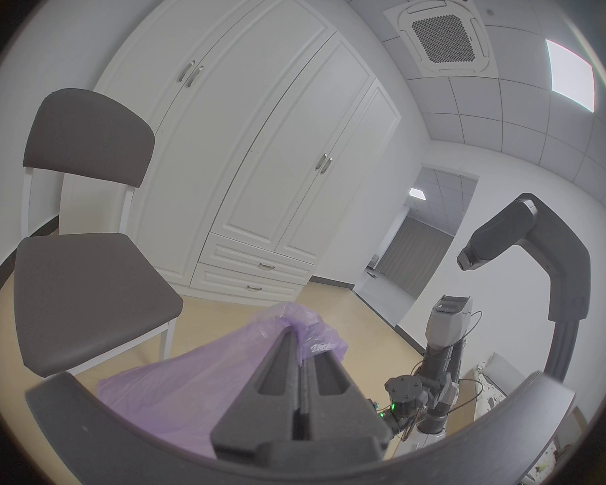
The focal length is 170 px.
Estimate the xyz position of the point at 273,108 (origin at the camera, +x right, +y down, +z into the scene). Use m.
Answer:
(-0.133, -0.624, 0.673)

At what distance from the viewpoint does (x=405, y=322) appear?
1.977 meters

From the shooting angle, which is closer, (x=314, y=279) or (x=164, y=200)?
(x=164, y=200)

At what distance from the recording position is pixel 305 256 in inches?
46.91

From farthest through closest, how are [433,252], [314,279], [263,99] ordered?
[433,252] → [314,279] → [263,99]

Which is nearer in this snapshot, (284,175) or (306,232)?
(284,175)

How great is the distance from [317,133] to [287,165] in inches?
9.66

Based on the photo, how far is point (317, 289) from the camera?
6.902ft

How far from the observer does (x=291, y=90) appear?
66.2 centimetres

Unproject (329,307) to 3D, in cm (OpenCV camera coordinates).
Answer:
(29.4, 70.9, 181.4)

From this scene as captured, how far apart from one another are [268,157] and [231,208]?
12.29 inches

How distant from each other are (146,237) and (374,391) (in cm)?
161.6

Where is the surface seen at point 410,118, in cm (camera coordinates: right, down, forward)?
(149.7, -170.3, 181.1)

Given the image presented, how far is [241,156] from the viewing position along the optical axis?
2.348 ft

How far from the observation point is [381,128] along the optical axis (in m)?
1.014

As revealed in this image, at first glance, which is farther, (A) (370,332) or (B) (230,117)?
(A) (370,332)

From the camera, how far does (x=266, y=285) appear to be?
1.138 metres

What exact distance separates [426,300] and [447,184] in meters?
2.879

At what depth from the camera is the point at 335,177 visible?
102.1 centimetres

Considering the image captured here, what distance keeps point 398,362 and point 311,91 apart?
7.320ft

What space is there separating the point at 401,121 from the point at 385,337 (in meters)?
2.665

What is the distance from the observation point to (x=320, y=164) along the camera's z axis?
93.0cm

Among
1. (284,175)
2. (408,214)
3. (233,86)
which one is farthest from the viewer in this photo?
(408,214)
